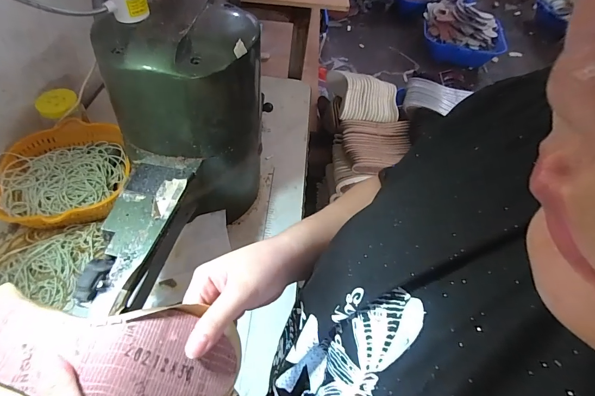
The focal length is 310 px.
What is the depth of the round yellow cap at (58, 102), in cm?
61.1
